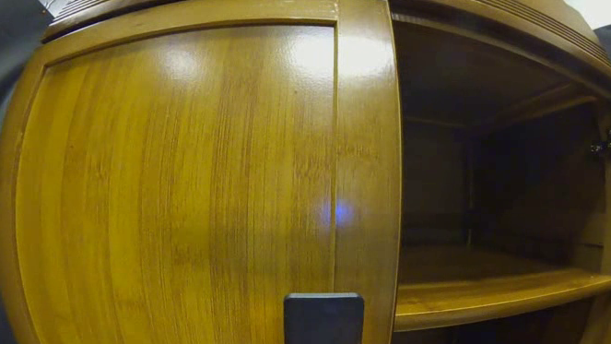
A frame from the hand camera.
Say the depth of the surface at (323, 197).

Approx. 5.8 inches.

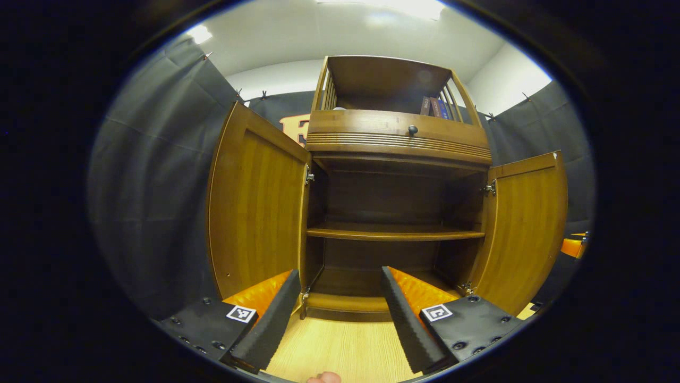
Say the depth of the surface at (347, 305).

Approx. 16.7 inches.

